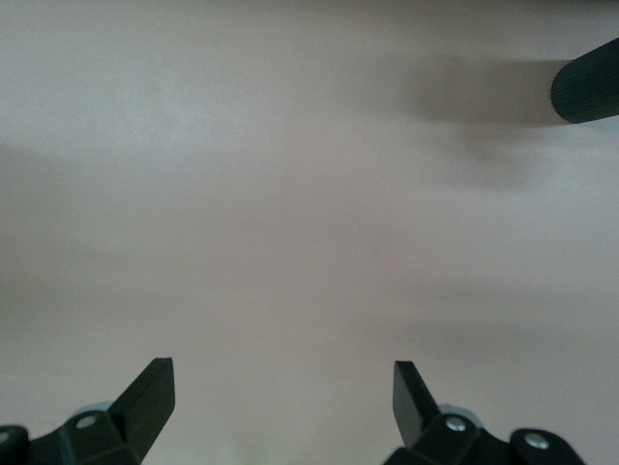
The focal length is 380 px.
Prompt: Give me the depth of the surface at (470,175).
Response: ~59.4 centimeters

Prompt: Where along the depth axis is the surface at (304,333), counting from the camera?
Response: ~64.1 centimeters

Prompt: Estimate how far the surface at (304,333) lies from the surface at (141,239) in the physical scene.
Response: ~31.7 centimeters

Prompt: Range to the surface at (554,409)?
Response: ~64.5 centimeters

Prompt: The surface at (203,408) is how far from the camera?
Response: ~66.8 centimeters

Prompt: Tell me how far into the scene the surface at (141,239) sits, measured from the camera.
Response: ~62.7 centimeters

Prompt: The surface at (203,408) to the surface at (470,175), how far?
Response: ~60.8 centimeters

